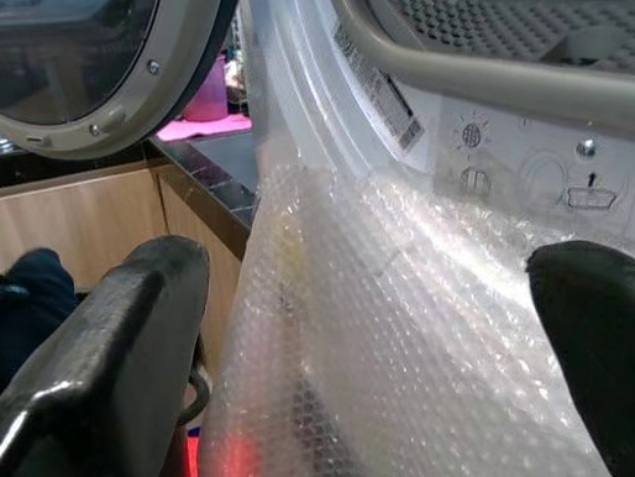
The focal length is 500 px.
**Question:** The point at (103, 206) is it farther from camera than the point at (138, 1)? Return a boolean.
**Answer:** True

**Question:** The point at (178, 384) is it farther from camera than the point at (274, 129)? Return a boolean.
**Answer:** False

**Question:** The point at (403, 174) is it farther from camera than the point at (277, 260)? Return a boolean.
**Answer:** False

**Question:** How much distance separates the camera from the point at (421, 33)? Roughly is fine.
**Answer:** About 23 cm.

